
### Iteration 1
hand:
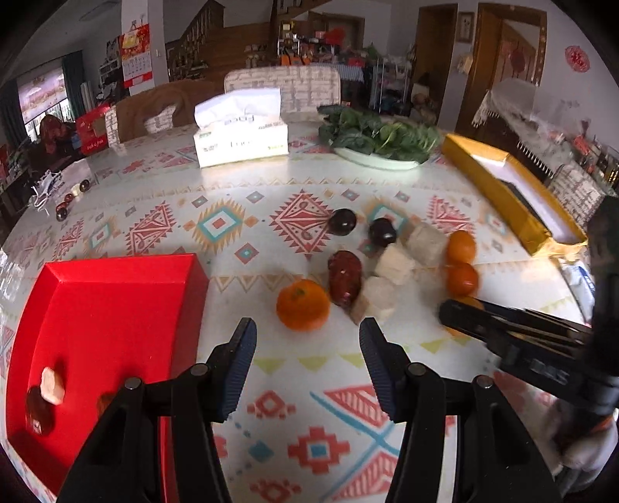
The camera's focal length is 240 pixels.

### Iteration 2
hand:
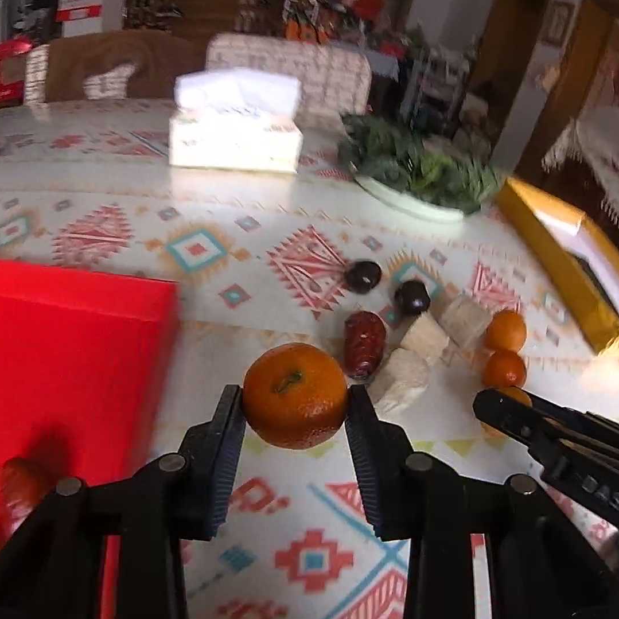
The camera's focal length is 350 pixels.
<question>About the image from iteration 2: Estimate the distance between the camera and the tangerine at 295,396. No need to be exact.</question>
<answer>The distance between the camera and the tangerine at 295,396 comes out to 4 inches.</answer>
